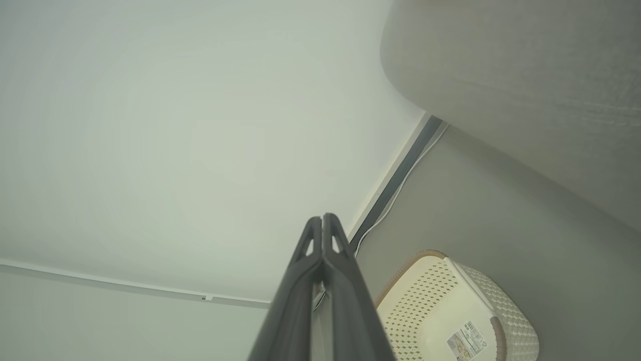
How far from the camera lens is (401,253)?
750 millimetres

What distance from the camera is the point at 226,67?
578mm

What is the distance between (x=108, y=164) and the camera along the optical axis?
2.127 ft

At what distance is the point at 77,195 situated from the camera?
0.677 m

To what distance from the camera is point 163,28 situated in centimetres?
51.2

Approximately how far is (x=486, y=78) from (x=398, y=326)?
0.544 metres

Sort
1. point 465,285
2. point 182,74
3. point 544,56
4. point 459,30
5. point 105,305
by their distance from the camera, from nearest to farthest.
1. point 544,56
2. point 459,30
3. point 465,285
4. point 182,74
5. point 105,305

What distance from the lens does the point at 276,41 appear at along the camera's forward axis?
56.6cm

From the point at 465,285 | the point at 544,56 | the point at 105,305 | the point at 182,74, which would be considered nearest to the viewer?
the point at 544,56

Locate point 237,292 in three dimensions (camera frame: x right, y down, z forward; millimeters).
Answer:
(-339, 383, 1016)

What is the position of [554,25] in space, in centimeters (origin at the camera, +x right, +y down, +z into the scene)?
(16.1, -11.9, 15.8)

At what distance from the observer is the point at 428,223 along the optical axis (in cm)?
68.5

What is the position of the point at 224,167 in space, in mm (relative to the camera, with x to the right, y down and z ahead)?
(-276, -93, 716)

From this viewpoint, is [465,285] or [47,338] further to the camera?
[47,338]

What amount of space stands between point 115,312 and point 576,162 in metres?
1.132

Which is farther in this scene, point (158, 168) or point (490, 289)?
point (158, 168)

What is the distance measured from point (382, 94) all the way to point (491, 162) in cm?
32.5

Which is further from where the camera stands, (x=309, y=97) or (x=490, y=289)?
(x=309, y=97)

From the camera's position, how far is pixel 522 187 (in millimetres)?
479

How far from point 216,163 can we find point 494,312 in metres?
0.704

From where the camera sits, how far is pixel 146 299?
2.848 ft

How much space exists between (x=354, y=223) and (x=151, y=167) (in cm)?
66.9

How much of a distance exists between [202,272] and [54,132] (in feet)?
1.961
